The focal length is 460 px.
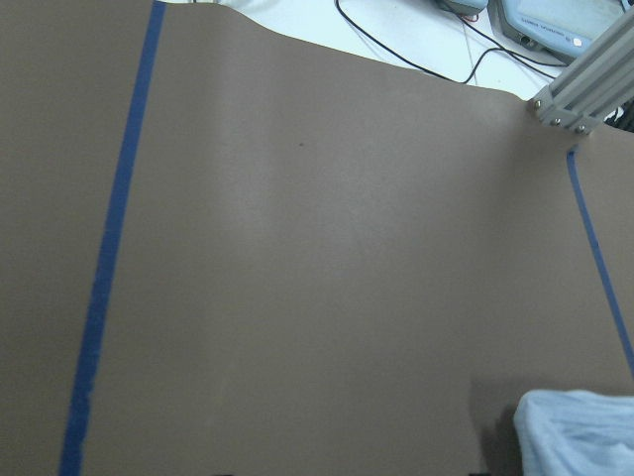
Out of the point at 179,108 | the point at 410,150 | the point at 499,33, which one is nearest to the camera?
the point at 179,108

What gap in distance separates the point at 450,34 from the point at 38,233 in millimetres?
618

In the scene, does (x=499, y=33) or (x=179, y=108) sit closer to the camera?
(x=179, y=108)

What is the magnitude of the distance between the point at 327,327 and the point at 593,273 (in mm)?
256

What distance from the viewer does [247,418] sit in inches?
10.19

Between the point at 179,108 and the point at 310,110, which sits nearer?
the point at 179,108

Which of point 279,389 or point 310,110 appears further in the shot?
point 310,110

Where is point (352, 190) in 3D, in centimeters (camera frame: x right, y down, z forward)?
(2.7, -3.8, 35.4)

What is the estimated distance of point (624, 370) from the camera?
361mm

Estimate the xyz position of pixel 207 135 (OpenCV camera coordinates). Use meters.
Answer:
(-0.079, -0.076, 0.332)

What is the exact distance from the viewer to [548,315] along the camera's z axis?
14.17 inches

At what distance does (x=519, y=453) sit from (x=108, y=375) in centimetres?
26.0

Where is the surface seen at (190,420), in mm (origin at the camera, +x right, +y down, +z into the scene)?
(-69, 97, 249)

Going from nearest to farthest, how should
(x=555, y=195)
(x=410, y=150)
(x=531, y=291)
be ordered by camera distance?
(x=531, y=291)
(x=410, y=150)
(x=555, y=195)

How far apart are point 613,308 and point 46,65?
1.559 feet

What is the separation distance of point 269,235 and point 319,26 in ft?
1.27

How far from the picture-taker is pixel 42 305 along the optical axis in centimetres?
24.9

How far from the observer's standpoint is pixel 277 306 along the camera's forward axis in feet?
0.96

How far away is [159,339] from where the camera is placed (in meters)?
0.26

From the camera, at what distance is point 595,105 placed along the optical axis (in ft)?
1.45

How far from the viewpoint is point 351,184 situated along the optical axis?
0.36 meters

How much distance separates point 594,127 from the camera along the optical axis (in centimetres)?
47.2

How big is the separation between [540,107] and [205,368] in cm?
40.4
